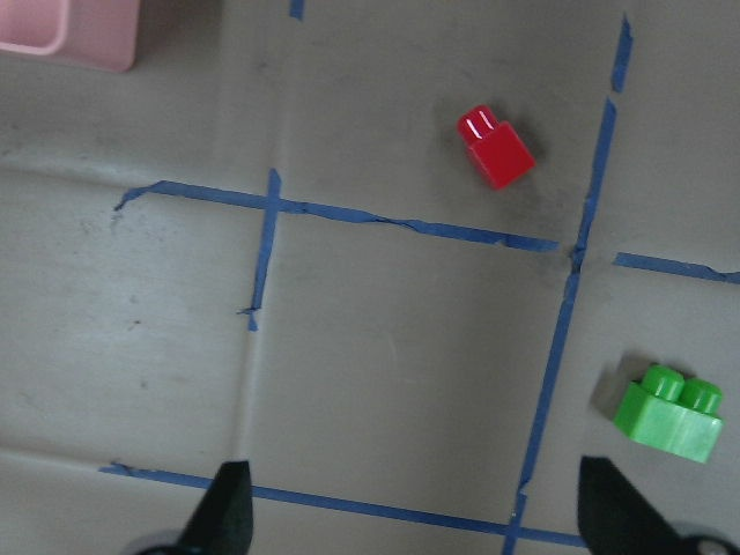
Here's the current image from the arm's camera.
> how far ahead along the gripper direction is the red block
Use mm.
227 millimetres
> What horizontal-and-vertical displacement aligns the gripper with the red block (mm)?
right by 74 millimetres; up by 124 millimetres
